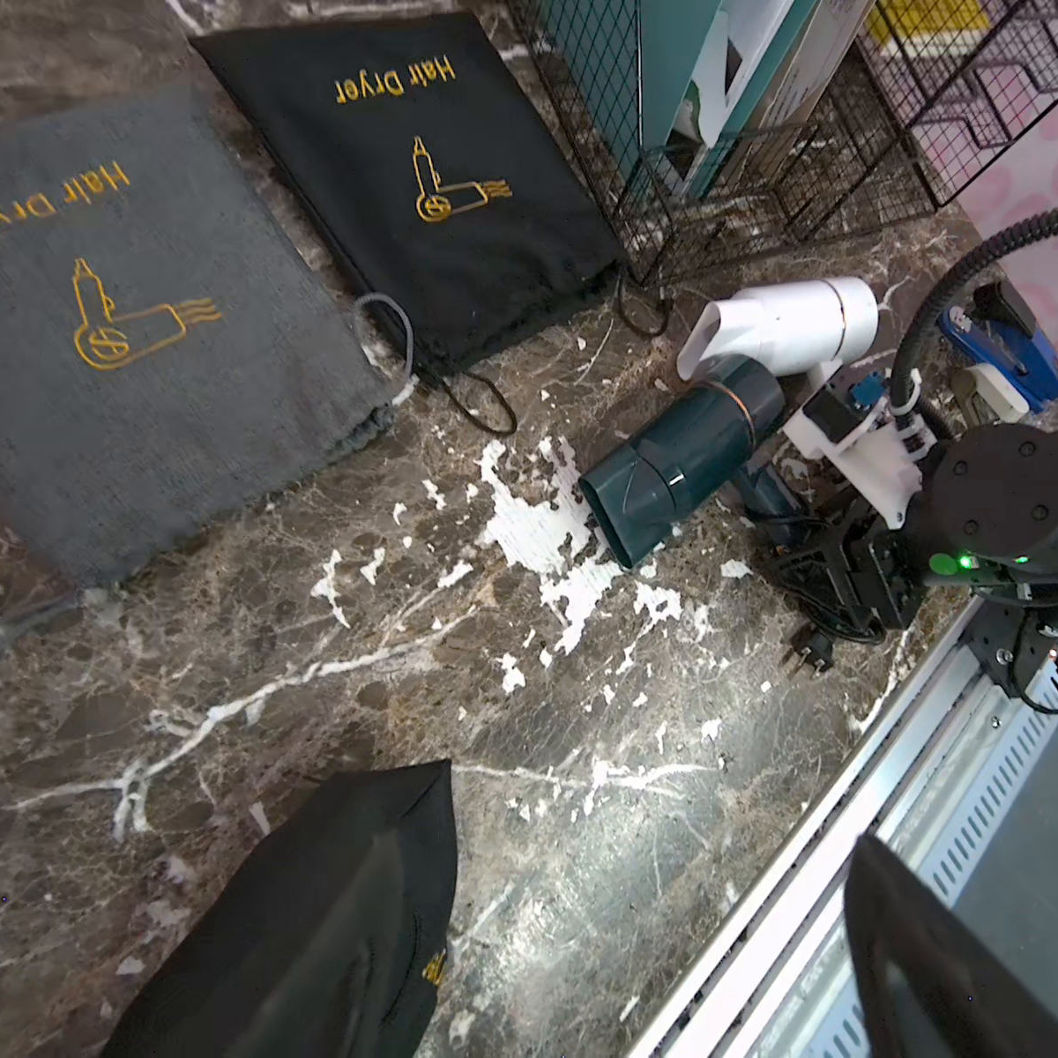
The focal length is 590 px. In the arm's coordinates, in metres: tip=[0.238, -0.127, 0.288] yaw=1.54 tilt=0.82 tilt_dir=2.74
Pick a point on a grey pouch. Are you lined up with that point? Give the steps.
Grey pouch: at (70, 288)
Spot straight below the gripper: (443, 752)
Offset right in the picture ≈ -0.218 m
Offset up in the picture ≈ 0.233 m
Picture right, in the arm's axes = (cos(yaw), sin(yaw)) = (cos(1.54), sin(1.54)) = (0.031, 1.000)
Picture up, in the arm's axes = (-sin(yaw), cos(yaw)) = (-1.000, 0.031)
Move = offset right × picture right + offset up × picture up = -0.218 × (0.031, 1.000) + 0.233 × (-1.000, 0.031) = (-0.240, -0.211) m
Target = tip + move = (0.238, -0.127) + (-0.240, -0.211) = (-0.002, -0.338) m
Length of the move = √((-0.240)² + (-0.211)²) = 0.320 m
Lined up (within 0.02 m)? 0.320 ≥ 0.02, so no
